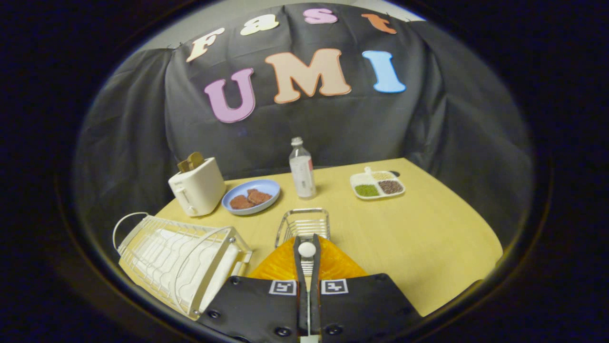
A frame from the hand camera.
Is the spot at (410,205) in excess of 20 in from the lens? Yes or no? no
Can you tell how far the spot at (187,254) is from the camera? 9.6 in
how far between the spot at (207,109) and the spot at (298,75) 20.6 in
